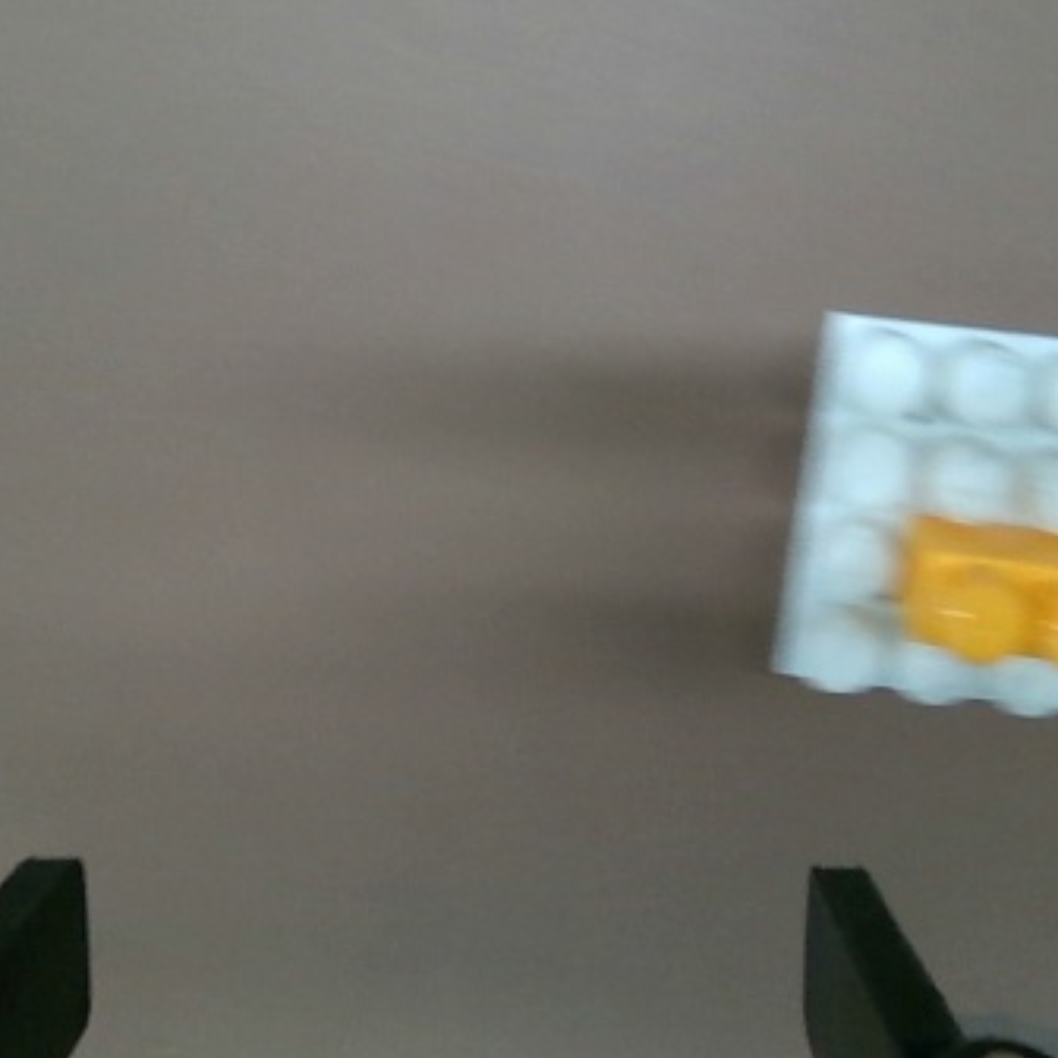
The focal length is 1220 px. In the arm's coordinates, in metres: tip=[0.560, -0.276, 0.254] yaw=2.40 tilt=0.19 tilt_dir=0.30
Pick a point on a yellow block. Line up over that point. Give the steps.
Yellow block: pixel (993, 590)
Where the gripper would land: (571, 420)
Gap right in the image ~ 0.130 m
Gap up in the image ~ -0.040 m
Image right, in the arm's axes = (cos(yaw), sin(yaw)) = (cos(2.40), sin(2.40)) = (-0.737, 0.675)
Image up, in the arm's axes = (-sin(yaw), cos(yaw)) = (-0.675, -0.737)
Move = gap right * image right + gap up * image up = 0.130 * (-0.737, 0.675) + (-0.040) * (-0.675, -0.737) = (-0.069, 0.117) m
New position = tip + move = (0.560, -0.276) + (-0.069, 0.117) = (0.491, -0.159) m
Distance to move = sqrt((-0.069)**2 + 0.117**2) = 0.136 m
Lined up to begin with (within 0.02 m)? 0.136 >= 0.02, so no
